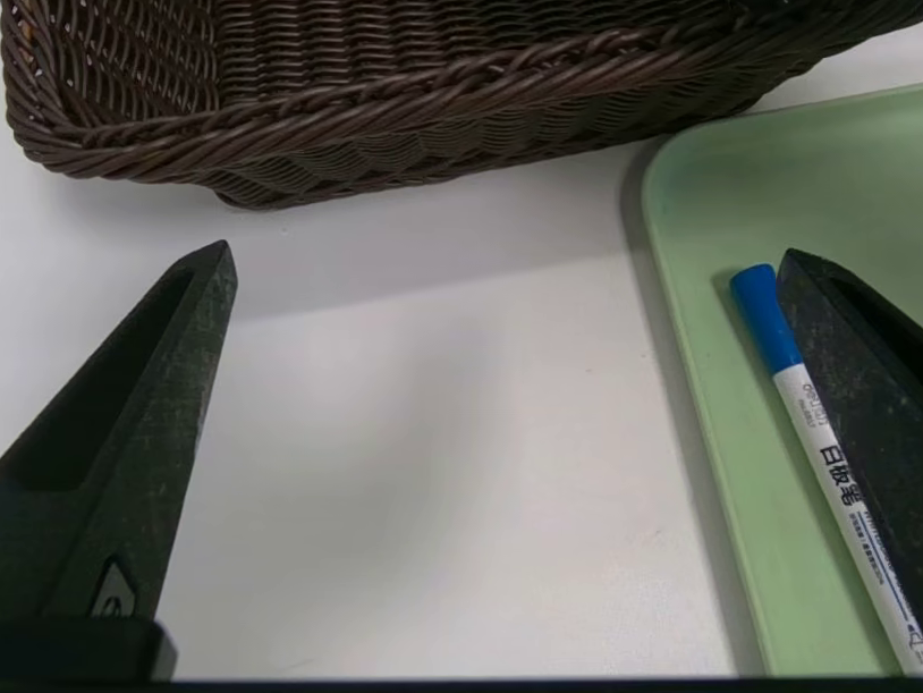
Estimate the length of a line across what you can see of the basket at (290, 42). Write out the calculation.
Real size: about 26.2 cm
Edges: (2, 42), (858, 42)
Size in pixels = 858 - 2 = 856 px
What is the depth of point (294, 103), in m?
0.213
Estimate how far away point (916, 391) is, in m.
0.086
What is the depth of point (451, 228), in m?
0.304
